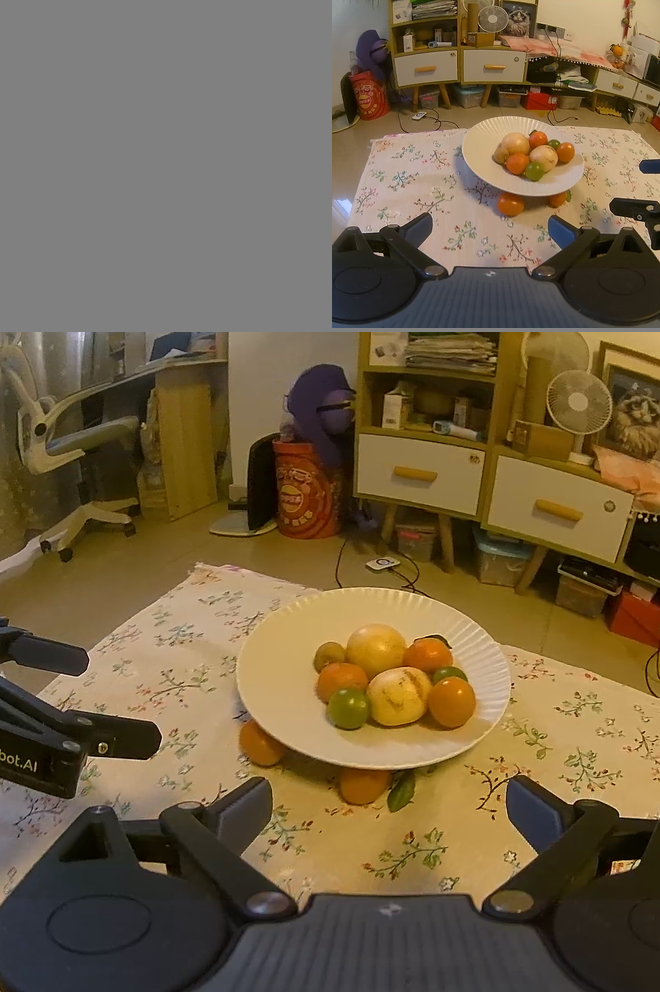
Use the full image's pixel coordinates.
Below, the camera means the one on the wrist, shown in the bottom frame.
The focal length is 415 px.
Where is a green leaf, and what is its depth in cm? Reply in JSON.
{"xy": [402, 792], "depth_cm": 27.1}
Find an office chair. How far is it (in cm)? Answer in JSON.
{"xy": [96, 436], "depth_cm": 108.2}
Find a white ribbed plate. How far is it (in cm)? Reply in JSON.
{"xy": [275, 664], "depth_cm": 32.1}
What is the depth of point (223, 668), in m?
0.350
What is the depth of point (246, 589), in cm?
45.8
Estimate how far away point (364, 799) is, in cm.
26.1
